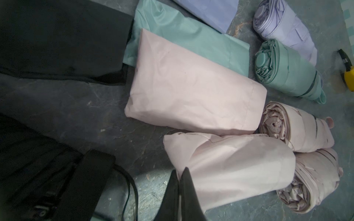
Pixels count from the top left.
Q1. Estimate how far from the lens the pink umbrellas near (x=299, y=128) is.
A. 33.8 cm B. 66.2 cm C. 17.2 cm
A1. C. 17.2 cm

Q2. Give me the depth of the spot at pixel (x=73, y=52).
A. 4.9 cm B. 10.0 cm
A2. B. 10.0 cm

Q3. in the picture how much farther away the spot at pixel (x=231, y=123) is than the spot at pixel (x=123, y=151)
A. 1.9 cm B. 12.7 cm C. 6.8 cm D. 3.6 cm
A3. D. 3.6 cm

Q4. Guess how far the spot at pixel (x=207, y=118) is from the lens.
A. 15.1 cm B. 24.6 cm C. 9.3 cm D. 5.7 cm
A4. A. 15.1 cm

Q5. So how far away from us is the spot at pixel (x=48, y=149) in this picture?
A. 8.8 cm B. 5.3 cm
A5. A. 8.8 cm

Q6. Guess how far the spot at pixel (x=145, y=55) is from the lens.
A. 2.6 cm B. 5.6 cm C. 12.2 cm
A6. C. 12.2 cm

